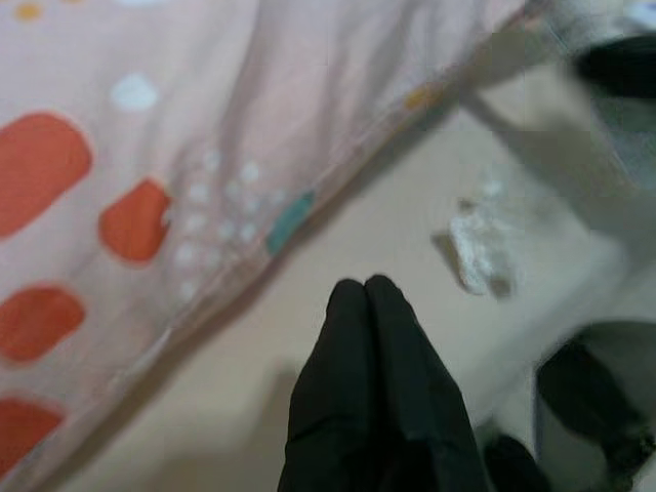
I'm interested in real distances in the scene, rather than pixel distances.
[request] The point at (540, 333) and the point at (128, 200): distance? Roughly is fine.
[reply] Approx. 0.21m.
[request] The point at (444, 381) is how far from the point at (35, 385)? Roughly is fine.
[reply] Approx. 0.10m.
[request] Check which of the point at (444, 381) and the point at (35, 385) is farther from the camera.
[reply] The point at (35, 385).
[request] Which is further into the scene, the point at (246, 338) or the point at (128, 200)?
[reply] The point at (246, 338).
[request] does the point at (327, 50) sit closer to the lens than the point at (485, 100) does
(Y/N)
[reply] Y.
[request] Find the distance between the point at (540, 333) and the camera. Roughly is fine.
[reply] Approx. 0.23m.
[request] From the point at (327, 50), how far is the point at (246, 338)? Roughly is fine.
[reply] Approx. 0.13m.
